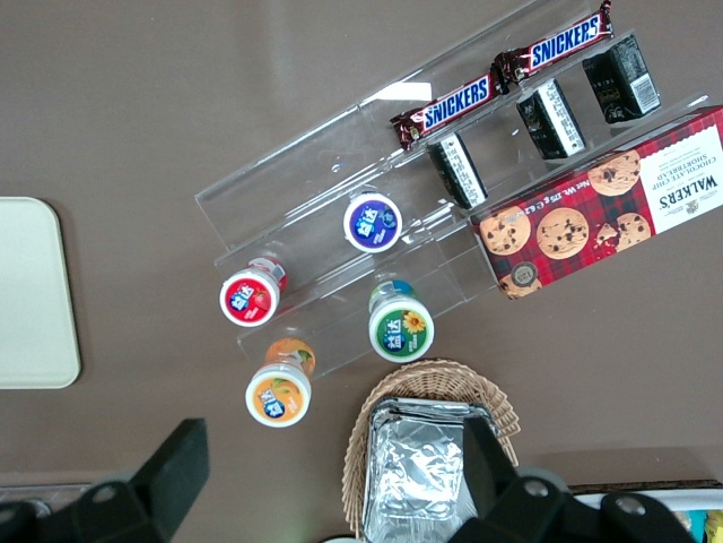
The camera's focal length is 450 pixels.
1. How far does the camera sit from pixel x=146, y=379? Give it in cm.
Approximately 62.7 cm.
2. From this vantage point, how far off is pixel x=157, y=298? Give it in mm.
600 mm, roughly.
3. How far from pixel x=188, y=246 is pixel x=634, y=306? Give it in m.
It comes to 0.603 m.
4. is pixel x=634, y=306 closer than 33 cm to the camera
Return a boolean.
False
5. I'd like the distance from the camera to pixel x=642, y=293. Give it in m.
0.610 m, roughly.
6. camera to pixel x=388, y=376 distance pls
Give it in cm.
Depth: 62.6 cm.
